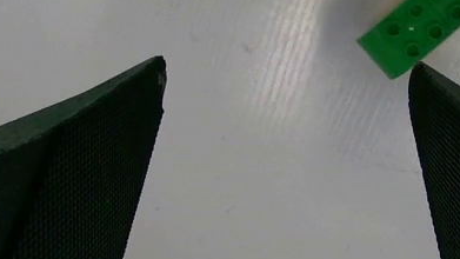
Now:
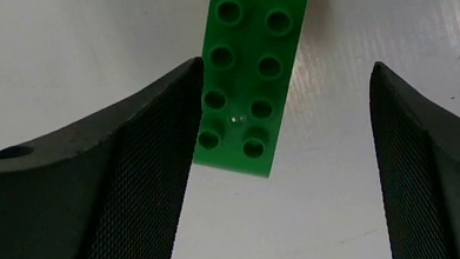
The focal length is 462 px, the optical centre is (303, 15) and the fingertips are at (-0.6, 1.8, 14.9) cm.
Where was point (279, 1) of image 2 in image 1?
out of view
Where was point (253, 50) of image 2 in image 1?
out of view
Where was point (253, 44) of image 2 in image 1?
out of view
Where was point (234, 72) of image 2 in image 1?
[437, 3]
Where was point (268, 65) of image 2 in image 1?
[457, 11]
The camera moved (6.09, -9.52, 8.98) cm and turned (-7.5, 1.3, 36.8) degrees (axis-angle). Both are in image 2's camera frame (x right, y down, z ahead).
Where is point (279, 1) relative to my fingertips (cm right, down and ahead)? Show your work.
In image 1: out of view, so can't triangulate
Depth by eye ≈ 14.8 cm
Right of the camera = (x - centre x) * depth / focal length = (279 - 303) * 14.8 / 462 = -0.8 cm
Down from the camera = (y - centre y) * depth / focal length = (1 - 15) * 14.8 / 462 = -0.4 cm
From the fingertips = (right, down, depth) - fingertips = (-0.8, -0.4, 14.8) - (-0.6, 1.8, 14.9) = (-0.2, -2.2, -0.1) cm
Between the fingers? no
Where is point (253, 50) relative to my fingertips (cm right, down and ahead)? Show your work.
In image 1: out of view, so can't triangulate
Depth by eye ≈ 15.3 cm
Right of the camera = (x - centre x) * depth / focal length = (253 - 303) * 15.3 / 462 = -1.7 cm
Down from the camera = (y - centre y) * depth / focal length = (50 - 15) * 15.3 / 462 = 1.2 cm
From the fingertips = (right, down, depth) - fingertips = (-1.7, 1.2, 15.3) - (-0.6, 1.8, 14.9) = (-1.1, -0.6, 0.4) cm
Between the fingers? maybe
